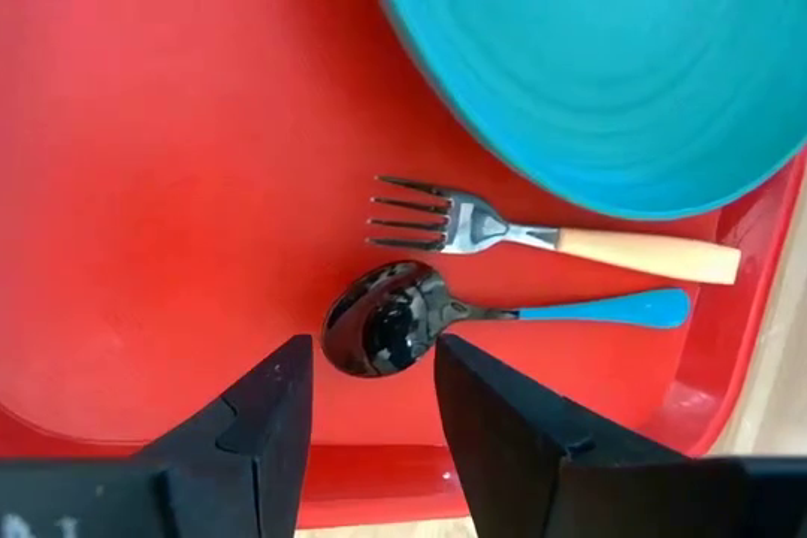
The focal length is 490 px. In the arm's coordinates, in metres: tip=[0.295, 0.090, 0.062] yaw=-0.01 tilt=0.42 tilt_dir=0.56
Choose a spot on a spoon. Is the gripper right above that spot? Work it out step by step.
Spoon: pixel (398, 317)
Where the gripper would land: (306, 309)
Error right in the image ≈ 0.028 m
Error up in the image ≈ -0.002 m
Image right, in the arm's axes = (cos(yaw), sin(yaw)) = (cos(-0.01), sin(-0.01)) = (1.000, -0.010)
Image up, in the arm's axes = (-sin(yaw), cos(yaw)) = (0.010, 1.000)
Move = error right × image right + error up × image up = 0.028 × (1.000, -0.010) + (-0.002) × (0.010, 1.000) = (0.028, -0.002) m
Goal = tip + move = (0.295, 0.090) + (0.028, -0.002) = (0.323, 0.088) m
Distance to move = √(0.028² + (-0.002)²) = 0.028 m
Lined up (within 0.02 m)? 0.028 ≥ 0.02, so no
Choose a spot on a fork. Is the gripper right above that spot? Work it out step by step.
Fork: pixel (544, 244)
Where the gripper would land: (306, 309)
Error right in the image ≈ 0.100 m
Error up in the image ≈ 0.020 m
Image right, in the arm's axes = (cos(yaw), sin(yaw)) = (cos(-0.01), sin(-0.01)) = (1.000, -0.010)
Image up, in the arm's axes = (-sin(yaw), cos(yaw)) = (0.010, 1.000)
Move = error right × image right + error up × image up = 0.100 × (1.000, -0.010) + 0.020 × (0.010, 1.000) = (0.100, 0.019) m
Goal = tip + move = (0.295, 0.090) + (0.100, 0.019) = (0.395, 0.109) m
Distance to move = √(0.100² + 0.019²) = 0.102 m
Lined up (within 0.02 m)? 0.102 ≥ 0.02, so no
